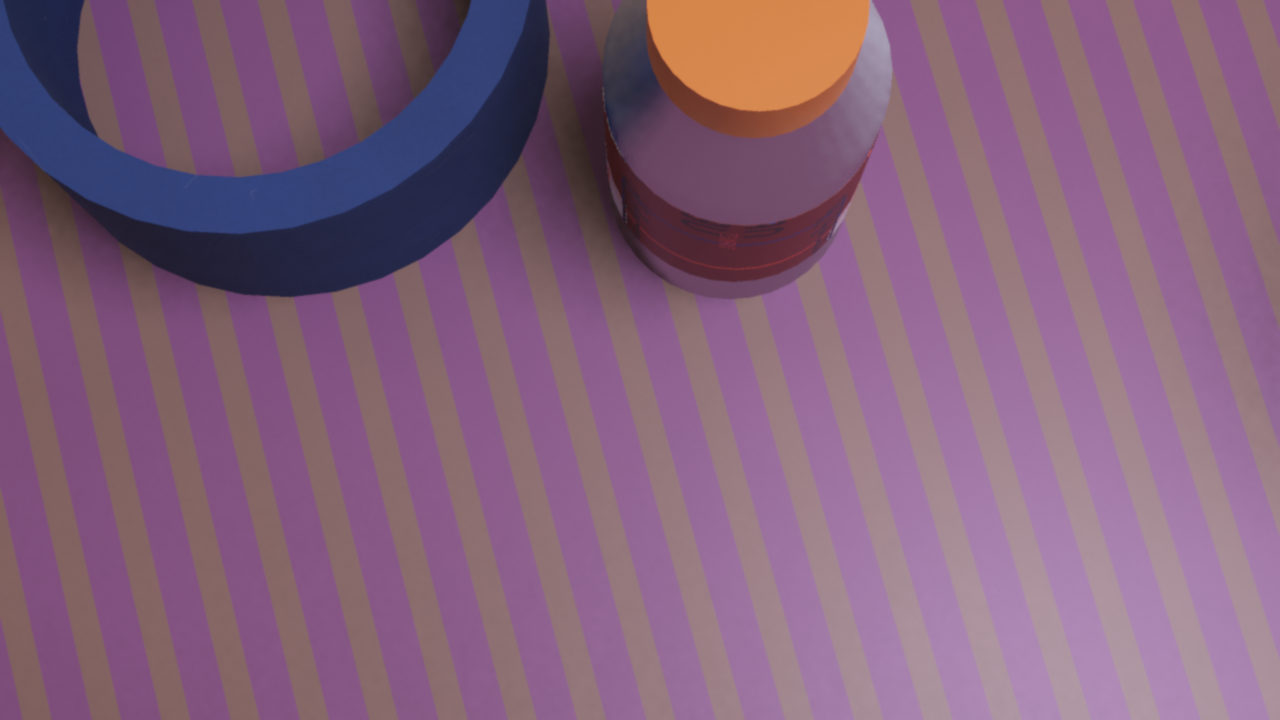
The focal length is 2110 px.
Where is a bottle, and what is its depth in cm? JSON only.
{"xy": [739, 133], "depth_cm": 29.3}
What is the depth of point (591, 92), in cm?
37.9
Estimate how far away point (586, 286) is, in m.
0.37
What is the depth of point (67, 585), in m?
0.36
